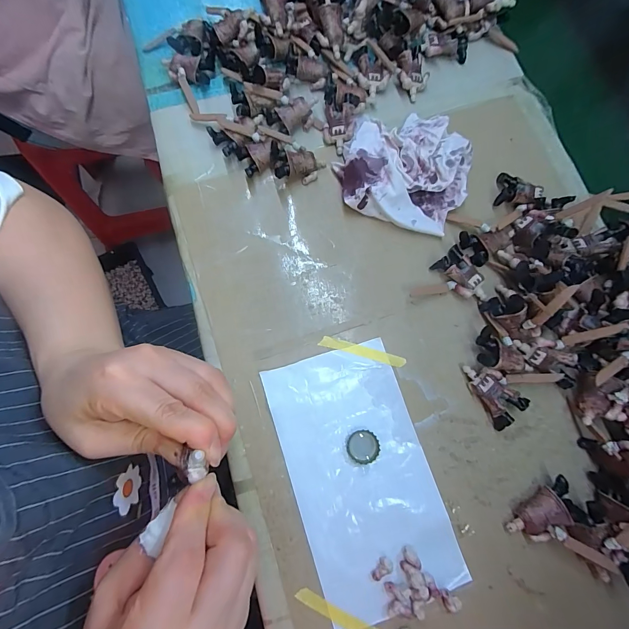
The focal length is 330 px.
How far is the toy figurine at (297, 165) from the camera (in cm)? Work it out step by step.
Edges: (270, 155), (325, 166)
Real size ≈ 6.0 cm
Size in the image = √((325 - 270)² + (166 - 155)²) = 56 px
Depth = focal length × real size / size in the image = 330 × 6.0 / 56 = 35.4 cm
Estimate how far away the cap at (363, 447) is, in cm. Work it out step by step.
Edges: (363, 429), (363, 465)
Real size ≈ 3.2 cm
Size in the image = 465 - 429 = 36 px
Depth = focal length × real size / size in the image = 330 × 3.2 / 36 = 29.3 cm
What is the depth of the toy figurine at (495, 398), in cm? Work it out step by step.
Edges: (462, 365), (503, 430)
Real size ≈ 7.0 cm
Size in the image = √((503 - 462)² + (430 - 365)²) = 77 px
Depth = focal length × real size / size in the image = 330 × 7.0 / 77 = 30.0 cm
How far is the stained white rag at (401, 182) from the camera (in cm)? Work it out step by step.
Edges: (331, 167), (470, 167)
Real size ≈ 14.5 cm
Size in the image = 470 - 331 = 139 px
Depth = focal length × real size / size in the image = 330 × 14.5 / 139 = 34.4 cm
